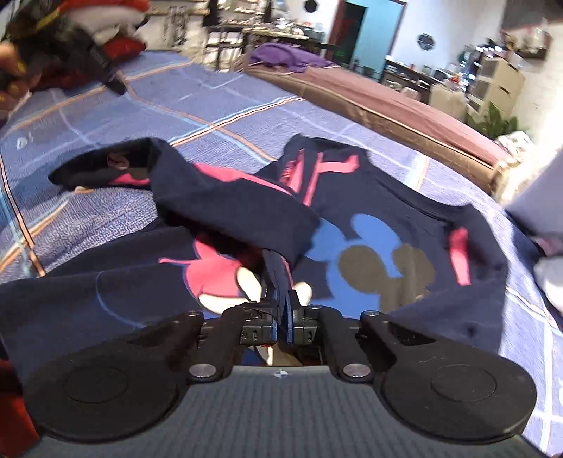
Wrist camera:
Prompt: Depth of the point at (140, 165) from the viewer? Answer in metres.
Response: Approximately 0.250 metres.

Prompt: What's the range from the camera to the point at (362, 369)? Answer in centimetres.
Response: Somewhere near 5.7 centimetres.

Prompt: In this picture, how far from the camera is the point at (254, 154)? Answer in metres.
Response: Somewhere near 0.359 metres.

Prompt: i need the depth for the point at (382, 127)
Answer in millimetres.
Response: Somewhere near 822 millimetres.

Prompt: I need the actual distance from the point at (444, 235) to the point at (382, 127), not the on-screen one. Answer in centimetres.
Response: ~65.5 centimetres

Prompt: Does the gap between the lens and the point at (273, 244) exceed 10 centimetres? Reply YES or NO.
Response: YES

